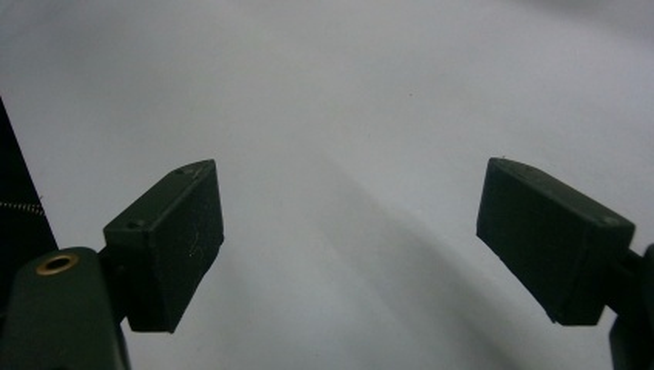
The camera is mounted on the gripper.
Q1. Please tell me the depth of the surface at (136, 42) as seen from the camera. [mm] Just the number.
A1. 259

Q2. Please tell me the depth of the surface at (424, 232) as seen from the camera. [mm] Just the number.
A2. 137

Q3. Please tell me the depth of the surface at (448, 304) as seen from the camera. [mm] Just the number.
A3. 122

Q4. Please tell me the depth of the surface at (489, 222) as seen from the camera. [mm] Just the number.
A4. 94

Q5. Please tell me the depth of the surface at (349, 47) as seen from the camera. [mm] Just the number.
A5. 201

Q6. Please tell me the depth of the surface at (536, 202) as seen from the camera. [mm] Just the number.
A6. 76

